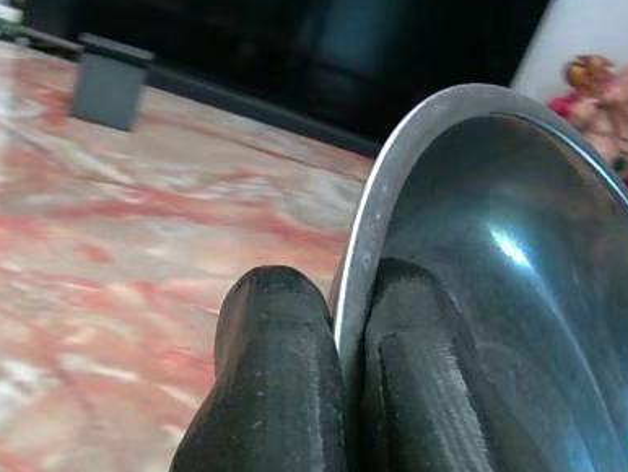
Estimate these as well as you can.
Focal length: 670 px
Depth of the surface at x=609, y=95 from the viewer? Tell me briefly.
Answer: Somewhere near 1501mm.
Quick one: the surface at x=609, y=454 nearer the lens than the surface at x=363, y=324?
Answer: No.
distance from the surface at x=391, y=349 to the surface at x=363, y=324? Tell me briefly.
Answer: That's roughly 13mm.
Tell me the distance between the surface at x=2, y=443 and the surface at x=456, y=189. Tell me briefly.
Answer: My estimate is 202mm.
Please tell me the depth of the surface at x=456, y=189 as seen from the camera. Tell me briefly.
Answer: About 169mm from the camera.
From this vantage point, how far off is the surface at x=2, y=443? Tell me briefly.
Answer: Estimated at 250mm.
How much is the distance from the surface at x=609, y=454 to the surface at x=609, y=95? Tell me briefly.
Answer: The distance is about 1470mm.
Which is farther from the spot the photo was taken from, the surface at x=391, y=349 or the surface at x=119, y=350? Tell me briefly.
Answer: It would be the surface at x=119, y=350.
